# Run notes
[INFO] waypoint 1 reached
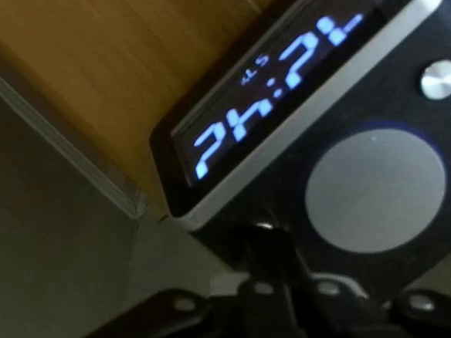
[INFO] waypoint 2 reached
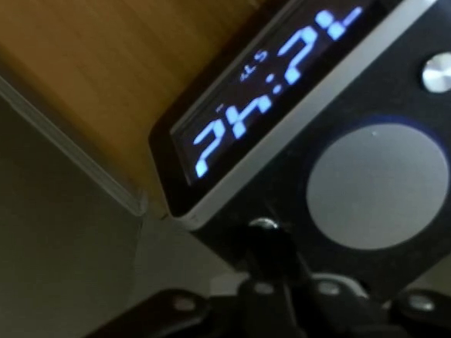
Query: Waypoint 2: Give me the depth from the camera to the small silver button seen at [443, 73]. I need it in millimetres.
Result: Approximately 147 millimetres
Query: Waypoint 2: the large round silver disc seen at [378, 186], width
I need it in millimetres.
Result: Approximately 39 millimetres
